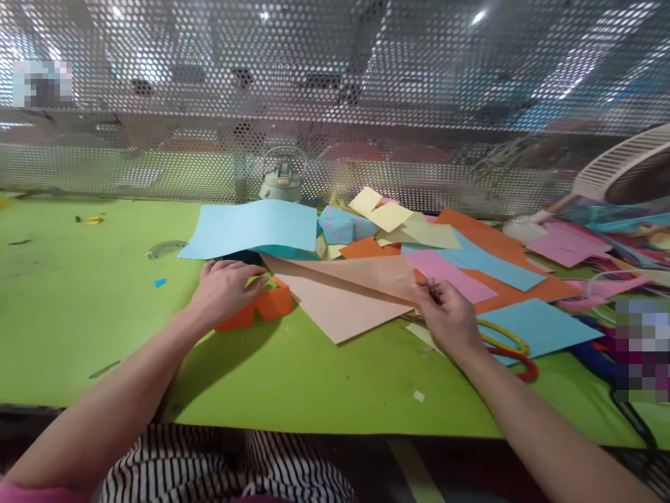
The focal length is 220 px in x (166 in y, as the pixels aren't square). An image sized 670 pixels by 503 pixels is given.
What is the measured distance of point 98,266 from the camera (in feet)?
1.03

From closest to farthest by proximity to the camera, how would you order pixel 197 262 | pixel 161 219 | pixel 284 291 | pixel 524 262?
pixel 284 291 → pixel 197 262 → pixel 161 219 → pixel 524 262

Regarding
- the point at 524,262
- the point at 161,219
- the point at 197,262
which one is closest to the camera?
the point at 197,262

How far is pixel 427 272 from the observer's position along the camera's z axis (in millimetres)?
520

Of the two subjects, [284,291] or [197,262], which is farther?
[197,262]

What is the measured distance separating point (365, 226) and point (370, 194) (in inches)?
3.40

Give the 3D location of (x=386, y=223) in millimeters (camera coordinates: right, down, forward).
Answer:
(95, -75, 494)

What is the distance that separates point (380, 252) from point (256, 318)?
31.9 centimetres

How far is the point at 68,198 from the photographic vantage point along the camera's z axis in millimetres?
446

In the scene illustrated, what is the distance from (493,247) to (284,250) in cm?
49.4

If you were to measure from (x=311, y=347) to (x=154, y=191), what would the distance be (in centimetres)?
73.2

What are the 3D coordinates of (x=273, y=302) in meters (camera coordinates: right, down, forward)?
(-0.093, 0.105, 0.330)

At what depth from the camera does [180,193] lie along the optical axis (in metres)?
0.59

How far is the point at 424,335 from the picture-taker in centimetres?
39.7

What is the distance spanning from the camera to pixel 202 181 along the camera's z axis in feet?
2.29

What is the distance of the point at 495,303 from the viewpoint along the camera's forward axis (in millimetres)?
495

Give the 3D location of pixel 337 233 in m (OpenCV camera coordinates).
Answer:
(0.002, -0.051, 0.491)

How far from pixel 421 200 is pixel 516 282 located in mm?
447

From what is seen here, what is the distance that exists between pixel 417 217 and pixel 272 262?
38.8 cm

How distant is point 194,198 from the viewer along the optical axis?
1.922 feet

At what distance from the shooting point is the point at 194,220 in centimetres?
49.3

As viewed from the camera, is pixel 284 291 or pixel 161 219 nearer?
pixel 284 291
